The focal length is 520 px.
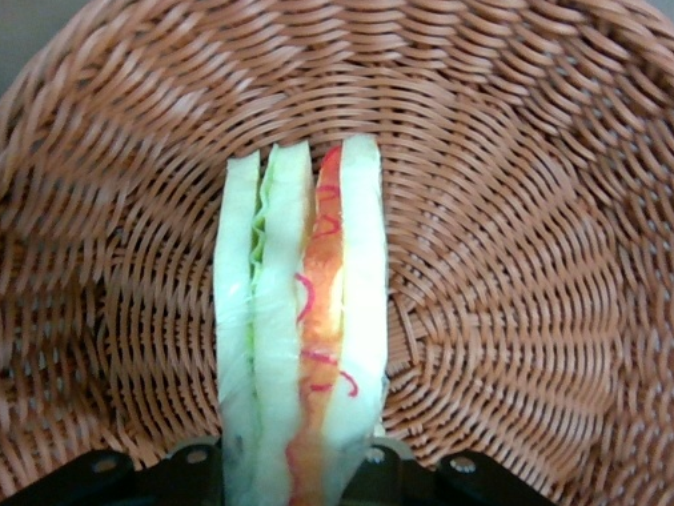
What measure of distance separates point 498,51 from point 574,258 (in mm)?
88

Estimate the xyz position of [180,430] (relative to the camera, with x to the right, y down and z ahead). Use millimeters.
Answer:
(-63, 71, 208)

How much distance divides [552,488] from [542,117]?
6.08 inches

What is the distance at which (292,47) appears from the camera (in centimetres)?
19.4

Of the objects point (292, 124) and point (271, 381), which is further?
point (292, 124)

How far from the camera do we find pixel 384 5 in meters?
0.18

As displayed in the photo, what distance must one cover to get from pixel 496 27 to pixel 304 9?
0.07m

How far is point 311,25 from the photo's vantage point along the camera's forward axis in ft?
0.61

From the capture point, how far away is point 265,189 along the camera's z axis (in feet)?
0.50

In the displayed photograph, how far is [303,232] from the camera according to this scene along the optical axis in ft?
0.47

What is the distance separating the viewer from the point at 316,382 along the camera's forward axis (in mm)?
125

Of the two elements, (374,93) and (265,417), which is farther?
(374,93)

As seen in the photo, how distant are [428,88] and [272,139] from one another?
0.07 metres

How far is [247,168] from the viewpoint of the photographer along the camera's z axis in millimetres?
167

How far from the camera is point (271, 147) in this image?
20.4 cm

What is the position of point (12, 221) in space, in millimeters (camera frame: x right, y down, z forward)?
(-106, -10, 168)

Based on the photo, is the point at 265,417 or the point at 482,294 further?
the point at 482,294

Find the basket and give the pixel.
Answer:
[552, 188]
